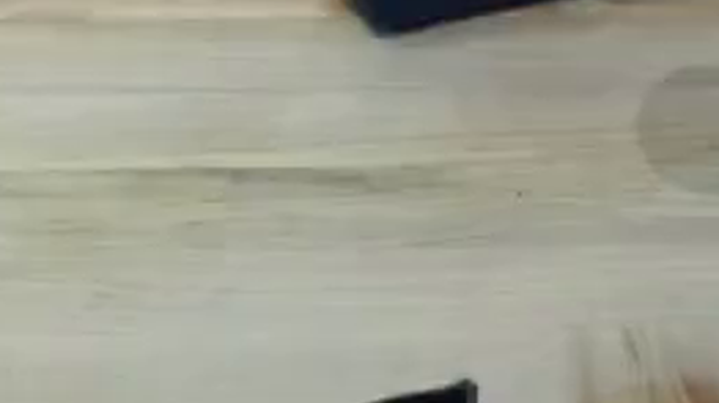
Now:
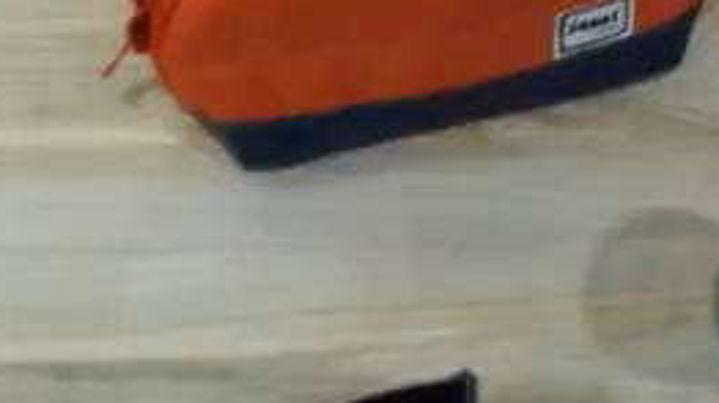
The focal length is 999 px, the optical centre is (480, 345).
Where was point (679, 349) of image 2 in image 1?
[714, 170]
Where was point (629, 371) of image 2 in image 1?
[674, 185]
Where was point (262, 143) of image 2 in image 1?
[390, 4]
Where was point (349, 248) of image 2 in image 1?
[453, 91]
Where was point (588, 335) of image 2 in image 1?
[641, 158]
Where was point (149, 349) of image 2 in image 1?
[299, 161]
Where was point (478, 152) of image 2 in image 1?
[556, 22]
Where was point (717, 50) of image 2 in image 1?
out of view
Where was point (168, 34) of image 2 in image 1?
out of view
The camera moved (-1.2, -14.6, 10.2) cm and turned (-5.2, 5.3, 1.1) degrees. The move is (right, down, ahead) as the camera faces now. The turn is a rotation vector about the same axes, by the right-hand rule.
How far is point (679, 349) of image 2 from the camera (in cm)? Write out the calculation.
Match in image 1: (714, 170)
Lens distortion: small
Without the rotation = (714, 170) rotated by (5.2, -5.3, -1.1) degrees = (618, 75)
Shift in y = 75 - 349 = -274 px
Pixels from centre = 75 - 345 = -270 px
Depth = (focal length × move down - pixels from centre × move ahead) / shift = (999 × (-14.6) - (-270) × 10.2) / (-274) = (-14585.4 - (-2754)) / (-274) = -11831.4 / (-274) = 43.2 cm
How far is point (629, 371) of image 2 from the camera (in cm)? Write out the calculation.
Match in image 1: (674, 185)
Lens distortion: small
Without the rotation = (674, 185) rotated by (5.2, -5.3, -1.1) degrees = (578, 90)
Shift in y = 90 - 371 = -281 px
Pixels from centre = 90 - 345 = -255 px
Depth = (focal length × move down - pixels from centre × move ahead) / shift = (999 × (-14.6) - (-255) × 10.2) / (-281) = (-14585.4 - (-2601)) / (-281) = -11984.4 / (-281) = 42.6 cm
